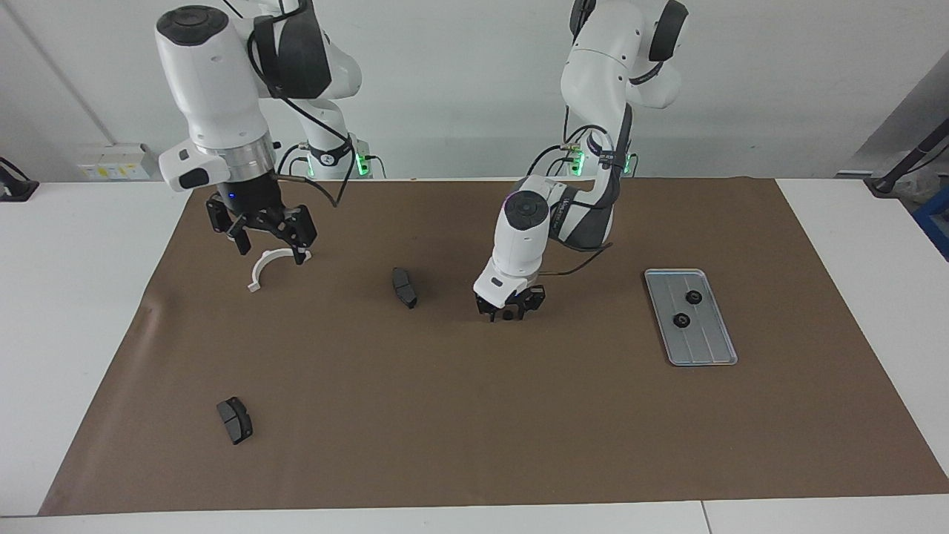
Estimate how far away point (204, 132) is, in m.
0.517
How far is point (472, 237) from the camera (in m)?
1.133
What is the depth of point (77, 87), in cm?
164.2
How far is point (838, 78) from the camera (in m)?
1.763
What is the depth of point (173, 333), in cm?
95.5
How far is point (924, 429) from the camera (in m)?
0.878
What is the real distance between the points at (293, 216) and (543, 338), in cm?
56.8
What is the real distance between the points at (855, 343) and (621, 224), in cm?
55.2
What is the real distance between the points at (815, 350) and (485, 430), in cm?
72.5
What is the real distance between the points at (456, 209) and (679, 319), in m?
0.591
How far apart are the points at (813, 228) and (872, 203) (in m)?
0.223
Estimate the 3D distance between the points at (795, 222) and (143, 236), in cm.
163.7
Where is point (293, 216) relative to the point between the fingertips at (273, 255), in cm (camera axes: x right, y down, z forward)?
6.5, -5.2, -8.5
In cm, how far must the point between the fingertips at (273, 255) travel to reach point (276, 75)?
27.4
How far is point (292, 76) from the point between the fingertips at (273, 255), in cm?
27.7
